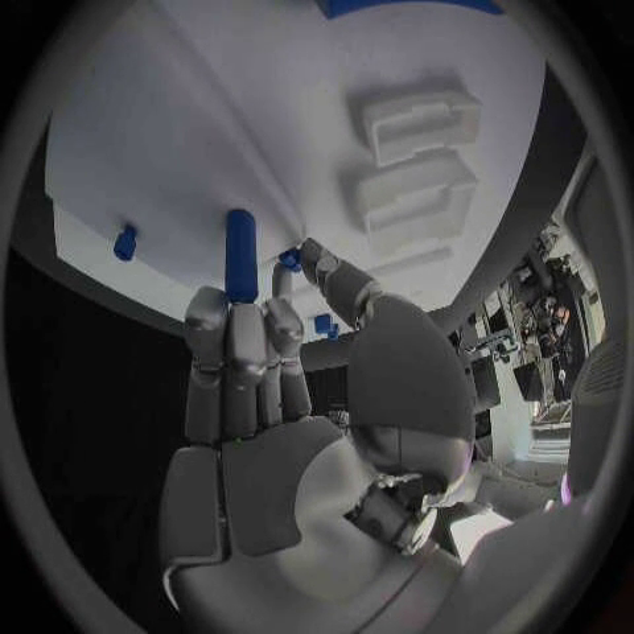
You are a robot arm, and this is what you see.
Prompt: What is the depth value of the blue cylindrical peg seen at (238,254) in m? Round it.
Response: 0.08 m

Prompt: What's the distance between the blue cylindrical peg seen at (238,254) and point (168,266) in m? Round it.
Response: 0.09 m

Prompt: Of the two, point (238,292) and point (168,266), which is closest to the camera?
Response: Point (238,292)

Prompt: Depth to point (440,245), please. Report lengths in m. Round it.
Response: 0.13 m

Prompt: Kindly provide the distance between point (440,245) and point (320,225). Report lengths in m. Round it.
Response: 0.11 m

